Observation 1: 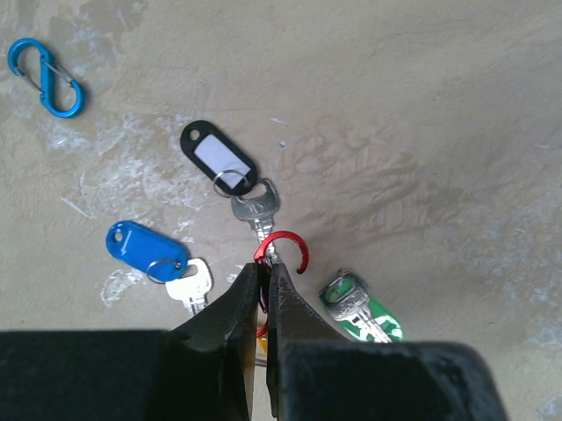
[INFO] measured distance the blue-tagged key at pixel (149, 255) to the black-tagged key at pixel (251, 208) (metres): 0.061
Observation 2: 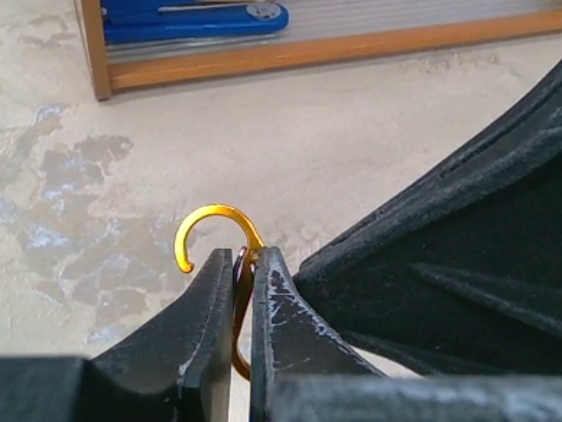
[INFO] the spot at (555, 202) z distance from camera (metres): 0.096
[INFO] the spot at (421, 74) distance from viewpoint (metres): 0.468
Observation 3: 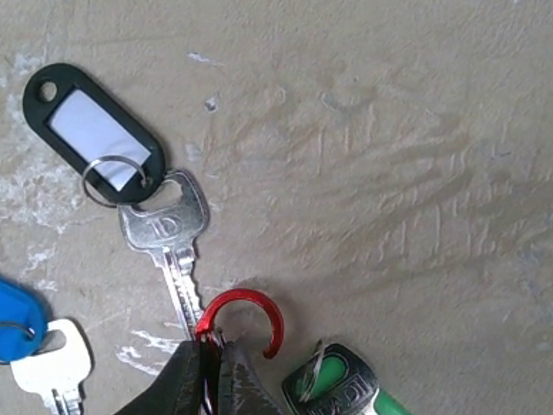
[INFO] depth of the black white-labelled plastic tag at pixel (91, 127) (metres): 0.156
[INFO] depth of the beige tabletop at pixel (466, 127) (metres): 0.148
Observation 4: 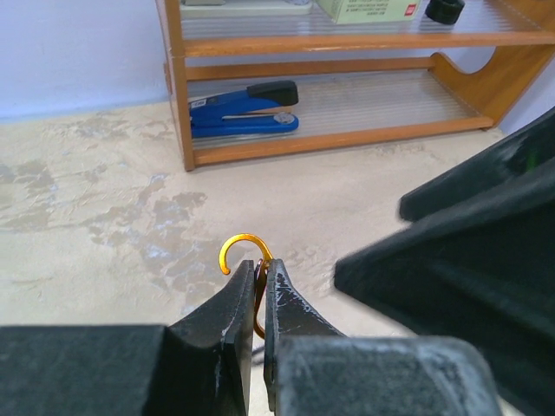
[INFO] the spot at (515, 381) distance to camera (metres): 0.084
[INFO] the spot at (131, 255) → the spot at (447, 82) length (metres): 0.589
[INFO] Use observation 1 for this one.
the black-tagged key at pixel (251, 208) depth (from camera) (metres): 0.180
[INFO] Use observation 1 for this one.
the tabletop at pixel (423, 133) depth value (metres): 0.172
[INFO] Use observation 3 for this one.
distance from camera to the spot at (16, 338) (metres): 0.157
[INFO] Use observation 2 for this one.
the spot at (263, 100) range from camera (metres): 0.426
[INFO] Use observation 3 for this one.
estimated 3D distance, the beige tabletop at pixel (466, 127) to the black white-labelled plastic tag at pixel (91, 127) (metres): 0.101
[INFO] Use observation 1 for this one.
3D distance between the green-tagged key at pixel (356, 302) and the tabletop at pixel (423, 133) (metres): 0.093
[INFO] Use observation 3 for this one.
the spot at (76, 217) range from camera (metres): 0.159
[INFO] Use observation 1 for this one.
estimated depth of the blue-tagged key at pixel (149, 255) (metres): 0.183
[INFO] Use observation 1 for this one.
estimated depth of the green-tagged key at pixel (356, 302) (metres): 0.176
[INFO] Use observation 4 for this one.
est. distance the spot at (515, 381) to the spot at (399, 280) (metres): 0.036
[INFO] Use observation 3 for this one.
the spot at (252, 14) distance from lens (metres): 0.154
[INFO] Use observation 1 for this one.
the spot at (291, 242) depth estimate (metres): 0.180
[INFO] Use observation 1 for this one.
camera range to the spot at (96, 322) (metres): 0.192
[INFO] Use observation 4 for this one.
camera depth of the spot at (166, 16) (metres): 0.265
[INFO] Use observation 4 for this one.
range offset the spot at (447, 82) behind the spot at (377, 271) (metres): 0.500
